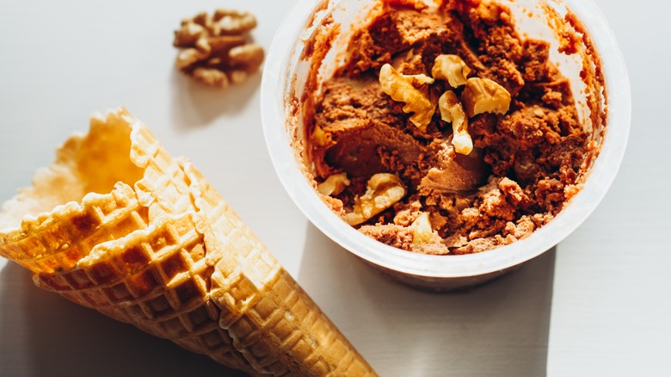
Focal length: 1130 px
Question: Actual length of the nut topping at pixel (409, 94), please.
Answer: about 2.0 centimetres

Question: Jaw opening for the nut topping at pixel (409, 94)?
Answer: about 1.0 centimetres

Question: I'd like to know the width of the walnut on table.
Answer: about 2.3 centimetres

Question: I want to know how far the walnut on table is from the camera.
Answer: about 34.5 centimetres

Question: So how far away from us is the nut topping at pixel (409, 94) in this picture?
Answer: about 30.4 centimetres

